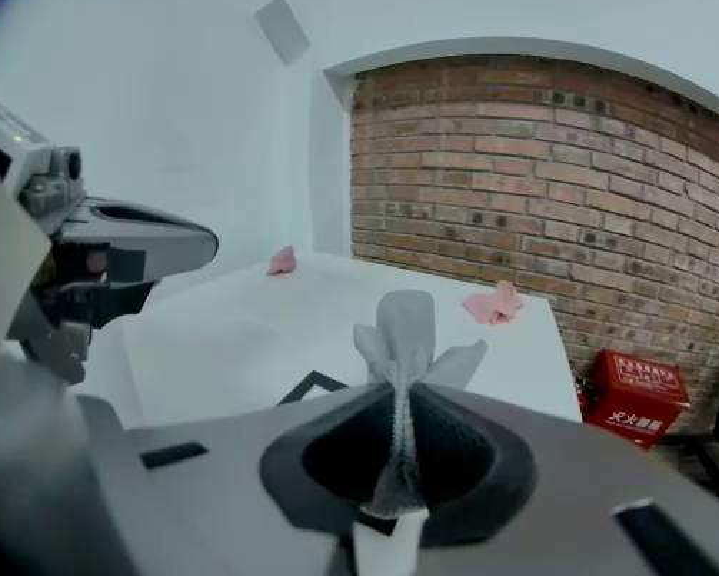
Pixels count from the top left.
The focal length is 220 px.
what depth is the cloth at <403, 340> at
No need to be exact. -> 12 centimeters
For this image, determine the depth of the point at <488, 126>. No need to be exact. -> 48 centimeters
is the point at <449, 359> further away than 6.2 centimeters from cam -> Yep
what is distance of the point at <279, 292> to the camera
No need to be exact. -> 49 centimeters
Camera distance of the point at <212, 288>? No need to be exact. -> 52 centimeters
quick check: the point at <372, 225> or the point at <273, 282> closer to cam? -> The point at <273, 282>
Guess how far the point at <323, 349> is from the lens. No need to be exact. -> 31 centimeters
